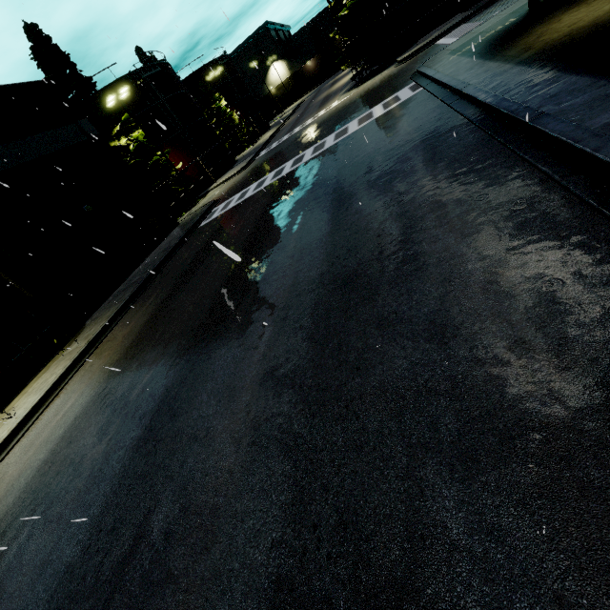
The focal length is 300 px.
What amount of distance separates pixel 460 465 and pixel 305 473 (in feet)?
5.41

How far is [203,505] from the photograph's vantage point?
12.8 ft

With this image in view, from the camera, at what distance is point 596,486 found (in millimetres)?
2188

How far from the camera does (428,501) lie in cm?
266

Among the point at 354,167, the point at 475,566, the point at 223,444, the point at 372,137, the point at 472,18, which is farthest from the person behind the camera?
the point at 472,18

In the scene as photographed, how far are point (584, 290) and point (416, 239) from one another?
108 inches

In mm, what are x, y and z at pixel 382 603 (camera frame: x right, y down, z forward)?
(599, 2304, 2352)

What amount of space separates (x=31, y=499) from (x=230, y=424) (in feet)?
17.4

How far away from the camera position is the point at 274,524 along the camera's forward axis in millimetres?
3240

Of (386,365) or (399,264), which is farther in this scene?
(399,264)

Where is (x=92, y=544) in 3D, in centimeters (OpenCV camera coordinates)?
(-312, 352, 448)

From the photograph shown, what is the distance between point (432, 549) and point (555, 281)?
308 centimetres

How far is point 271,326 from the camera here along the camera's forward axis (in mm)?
6164

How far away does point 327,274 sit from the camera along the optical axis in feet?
21.2

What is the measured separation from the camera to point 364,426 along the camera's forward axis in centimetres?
349

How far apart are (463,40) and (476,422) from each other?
19962 millimetres

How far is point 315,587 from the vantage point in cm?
266

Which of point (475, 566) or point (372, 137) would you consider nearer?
point (475, 566)

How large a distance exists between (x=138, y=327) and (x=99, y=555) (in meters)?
7.98

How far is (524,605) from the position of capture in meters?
1.98

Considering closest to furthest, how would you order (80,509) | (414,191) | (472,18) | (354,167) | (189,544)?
(189,544) < (80,509) < (414,191) < (354,167) < (472,18)

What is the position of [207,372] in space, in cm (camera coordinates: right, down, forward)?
(-200, 137, 623)

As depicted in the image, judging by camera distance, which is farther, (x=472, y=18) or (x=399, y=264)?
(x=472, y=18)
